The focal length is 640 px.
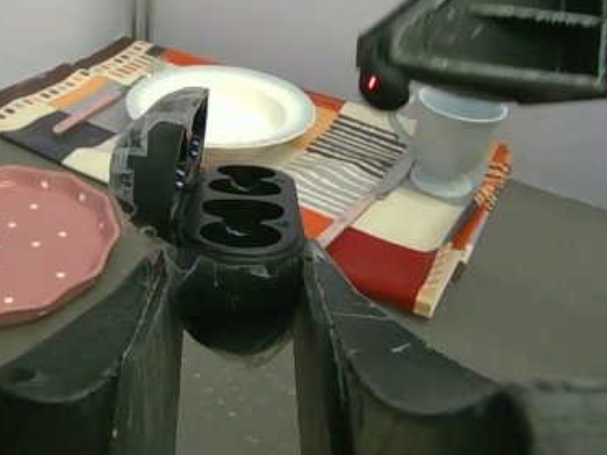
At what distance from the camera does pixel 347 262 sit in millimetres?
557

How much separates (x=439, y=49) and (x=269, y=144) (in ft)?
1.43

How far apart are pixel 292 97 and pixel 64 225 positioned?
1.045 feet

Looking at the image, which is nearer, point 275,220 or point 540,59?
point 275,220

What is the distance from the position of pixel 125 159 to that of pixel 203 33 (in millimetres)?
845

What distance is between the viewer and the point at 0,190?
0.56 metres

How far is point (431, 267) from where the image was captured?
1.837 ft

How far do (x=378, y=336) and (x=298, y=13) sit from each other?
784mm

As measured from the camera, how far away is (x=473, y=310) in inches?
21.59

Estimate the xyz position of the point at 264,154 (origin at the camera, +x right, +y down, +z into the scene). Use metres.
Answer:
(-0.043, -0.079, 0.691)

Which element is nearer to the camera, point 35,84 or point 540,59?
point 540,59

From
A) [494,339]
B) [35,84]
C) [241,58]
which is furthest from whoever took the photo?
[241,58]

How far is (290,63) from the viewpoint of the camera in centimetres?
85.8

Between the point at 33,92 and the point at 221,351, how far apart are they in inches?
28.43

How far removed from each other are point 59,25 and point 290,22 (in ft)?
1.01

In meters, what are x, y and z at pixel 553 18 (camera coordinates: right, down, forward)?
(0.087, -0.073, 0.227)

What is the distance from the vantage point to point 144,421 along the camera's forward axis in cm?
8.2

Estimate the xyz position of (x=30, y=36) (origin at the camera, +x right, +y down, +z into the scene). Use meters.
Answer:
(-0.347, -0.241, 0.763)

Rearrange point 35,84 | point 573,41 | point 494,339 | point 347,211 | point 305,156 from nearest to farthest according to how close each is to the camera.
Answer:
1. point 573,41
2. point 494,339
3. point 347,211
4. point 305,156
5. point 35,84

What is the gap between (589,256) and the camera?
0.64m

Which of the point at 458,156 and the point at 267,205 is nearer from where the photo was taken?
the point at 267,205

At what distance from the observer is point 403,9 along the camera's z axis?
0.716 feet

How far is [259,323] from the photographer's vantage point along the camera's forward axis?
117 millimetres
